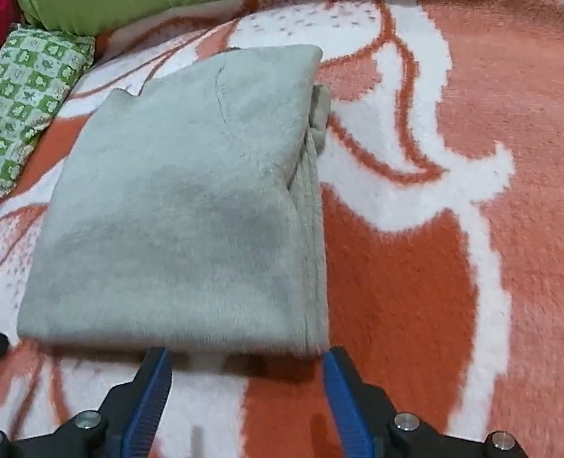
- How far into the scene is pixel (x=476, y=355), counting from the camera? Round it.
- 5in or so.
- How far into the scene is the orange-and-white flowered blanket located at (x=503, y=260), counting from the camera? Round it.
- 6in or so.
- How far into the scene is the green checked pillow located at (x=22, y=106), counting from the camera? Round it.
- 17in or so.
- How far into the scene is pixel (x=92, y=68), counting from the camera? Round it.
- 20in or so.
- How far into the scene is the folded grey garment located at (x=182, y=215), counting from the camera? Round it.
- 7in or so.
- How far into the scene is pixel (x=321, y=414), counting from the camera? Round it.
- 6in or so.
